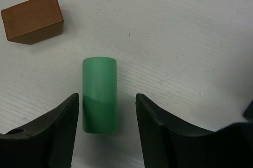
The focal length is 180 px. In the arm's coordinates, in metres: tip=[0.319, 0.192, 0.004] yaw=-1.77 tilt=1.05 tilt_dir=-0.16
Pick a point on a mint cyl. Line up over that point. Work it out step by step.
Mint cyl: at (99, 95)
Going straight down, the gripper lands at: (108, 94)
Offset right in the image ≈ -0.006 m
Offset up in the image ≈ -0.001 m
Image right, in the arm's axes = (cos(yaw), sin(yaw)) = (cos(-1.77), sin(-1.77)) = (-0.198, -0.980)
Image up, in the arm's axes = (-sin(yaw), cos(yaw)) = (0.980, -0.198)
Move = offset right · image right + offset up · image up = -0.006 · (-0.198, -0.980) + (-0.001) · (0.980, -0.198) = (0.000, 0.006) m
Goal = tip + move = (0.319, 0.192) + (0.000, 0.006) = (0.319, 0.198) m
Distance to move = √(0.000² + 0.006²) = 0.006 m
Lined up to begin with (within 0.02 m)? 0.006 < 0.02, so yes
